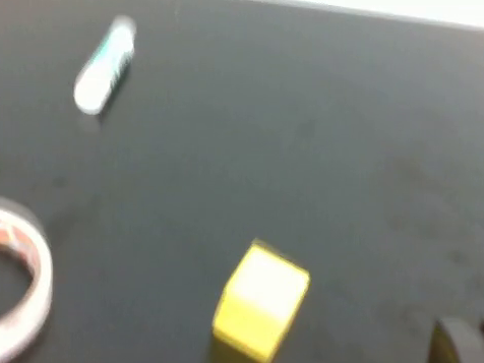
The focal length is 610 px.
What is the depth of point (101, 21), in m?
0.569
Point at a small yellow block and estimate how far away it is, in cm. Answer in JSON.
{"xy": [265, 290], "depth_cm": 34.2}
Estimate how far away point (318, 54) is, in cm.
60.7
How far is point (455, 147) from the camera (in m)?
0.540
